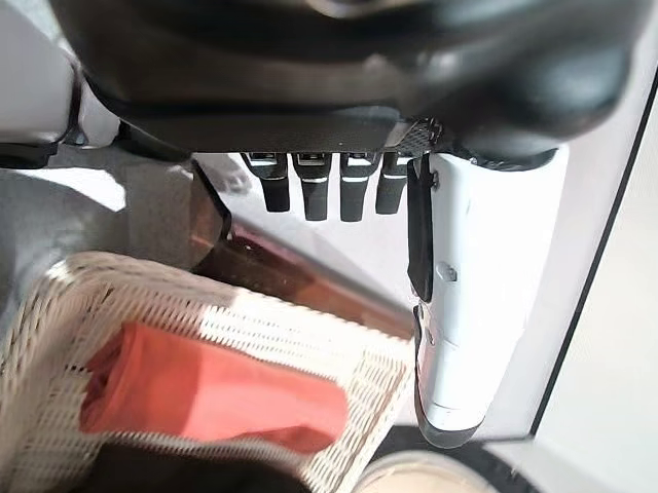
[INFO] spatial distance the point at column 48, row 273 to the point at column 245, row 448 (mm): 252
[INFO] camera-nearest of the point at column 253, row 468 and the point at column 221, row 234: point at column 221, row 234
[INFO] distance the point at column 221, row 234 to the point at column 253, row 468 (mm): 244
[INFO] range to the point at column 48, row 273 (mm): 175
